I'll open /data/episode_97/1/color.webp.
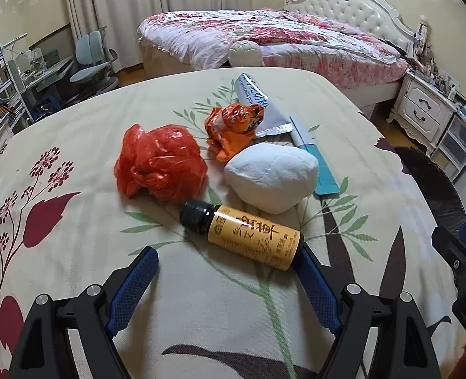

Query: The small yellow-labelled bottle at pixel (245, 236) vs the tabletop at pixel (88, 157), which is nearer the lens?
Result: small yellow-labelled bottle
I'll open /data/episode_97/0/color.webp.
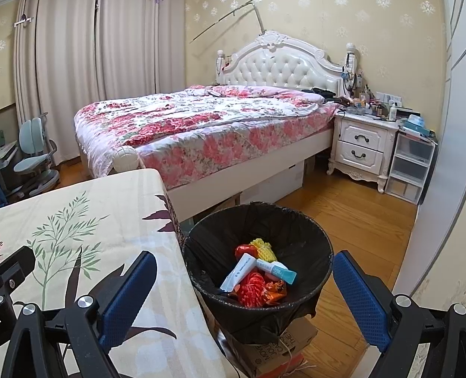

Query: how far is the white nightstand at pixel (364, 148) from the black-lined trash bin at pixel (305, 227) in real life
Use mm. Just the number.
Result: 1475
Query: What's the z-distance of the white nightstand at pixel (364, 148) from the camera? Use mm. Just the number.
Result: 1578
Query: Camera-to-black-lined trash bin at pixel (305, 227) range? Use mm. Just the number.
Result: 461
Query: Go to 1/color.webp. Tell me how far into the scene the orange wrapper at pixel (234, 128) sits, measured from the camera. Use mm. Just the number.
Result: 145
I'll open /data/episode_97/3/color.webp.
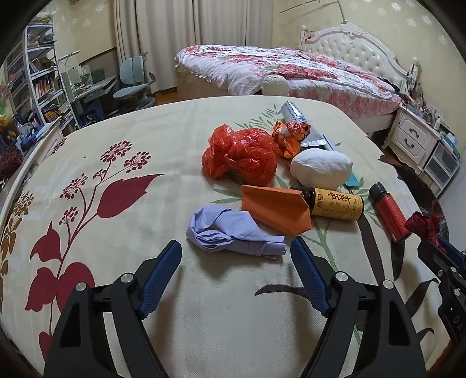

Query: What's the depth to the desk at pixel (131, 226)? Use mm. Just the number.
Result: 142
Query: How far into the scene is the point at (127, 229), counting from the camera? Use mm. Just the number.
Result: 140
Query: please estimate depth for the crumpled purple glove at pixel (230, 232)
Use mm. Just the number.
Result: 119
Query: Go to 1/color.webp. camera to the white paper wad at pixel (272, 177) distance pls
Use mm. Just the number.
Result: 115
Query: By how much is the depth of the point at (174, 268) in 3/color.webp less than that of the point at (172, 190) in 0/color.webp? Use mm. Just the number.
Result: 810
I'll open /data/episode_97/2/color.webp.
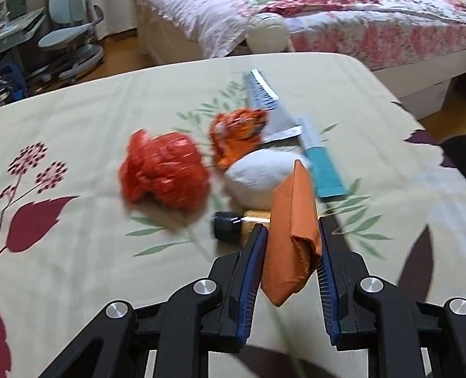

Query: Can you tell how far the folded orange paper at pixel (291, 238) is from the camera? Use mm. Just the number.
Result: 94
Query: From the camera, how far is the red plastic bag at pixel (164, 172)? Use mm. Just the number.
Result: 193
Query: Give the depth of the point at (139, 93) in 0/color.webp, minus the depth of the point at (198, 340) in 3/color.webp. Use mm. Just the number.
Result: 2731
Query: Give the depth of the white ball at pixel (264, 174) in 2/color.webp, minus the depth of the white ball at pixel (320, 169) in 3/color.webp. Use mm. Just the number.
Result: 42
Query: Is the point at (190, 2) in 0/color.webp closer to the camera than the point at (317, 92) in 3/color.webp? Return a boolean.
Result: false
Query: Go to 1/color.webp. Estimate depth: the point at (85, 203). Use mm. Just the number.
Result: 142
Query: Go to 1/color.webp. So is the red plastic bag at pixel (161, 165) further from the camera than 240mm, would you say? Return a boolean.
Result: false
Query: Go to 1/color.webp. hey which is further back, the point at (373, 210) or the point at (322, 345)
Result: point at (373, 210)
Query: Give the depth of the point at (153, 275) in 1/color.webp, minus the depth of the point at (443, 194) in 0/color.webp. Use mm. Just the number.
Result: -438
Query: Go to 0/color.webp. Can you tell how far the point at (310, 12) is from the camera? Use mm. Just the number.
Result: 1780
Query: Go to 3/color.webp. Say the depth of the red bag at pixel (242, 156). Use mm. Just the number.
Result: 152
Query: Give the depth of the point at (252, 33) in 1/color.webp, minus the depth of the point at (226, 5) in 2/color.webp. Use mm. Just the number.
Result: -92
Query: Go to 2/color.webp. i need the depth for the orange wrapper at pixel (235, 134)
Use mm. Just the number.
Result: 218
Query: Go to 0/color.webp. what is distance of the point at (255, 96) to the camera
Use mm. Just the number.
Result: 1844
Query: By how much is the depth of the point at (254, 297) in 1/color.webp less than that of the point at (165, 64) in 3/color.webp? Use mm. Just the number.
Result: 1869
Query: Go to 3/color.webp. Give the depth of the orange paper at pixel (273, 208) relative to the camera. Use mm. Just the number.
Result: 134
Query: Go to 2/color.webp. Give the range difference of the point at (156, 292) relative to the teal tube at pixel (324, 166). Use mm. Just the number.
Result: -53
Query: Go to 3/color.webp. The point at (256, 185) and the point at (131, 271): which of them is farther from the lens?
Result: point at (256, 185)
